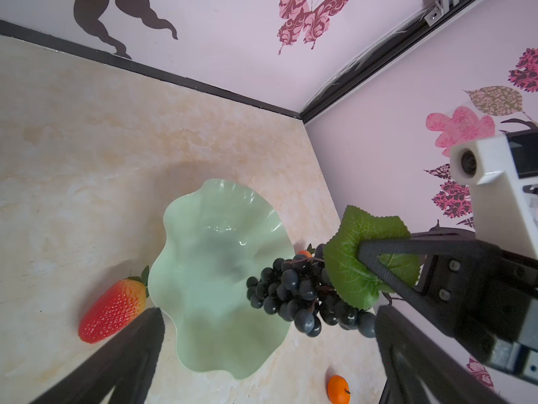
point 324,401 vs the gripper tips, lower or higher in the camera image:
lower
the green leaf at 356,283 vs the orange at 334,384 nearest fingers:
green leaf
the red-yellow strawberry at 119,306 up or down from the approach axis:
down
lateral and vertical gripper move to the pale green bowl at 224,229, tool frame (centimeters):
left by 6.6 / down by 12.8
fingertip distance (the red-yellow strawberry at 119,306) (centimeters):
20.1
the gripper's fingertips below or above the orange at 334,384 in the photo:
above
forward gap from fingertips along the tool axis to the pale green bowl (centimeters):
24.3
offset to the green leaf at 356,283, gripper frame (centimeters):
right by 7.1 / down by 5.0 / forward by 6.5
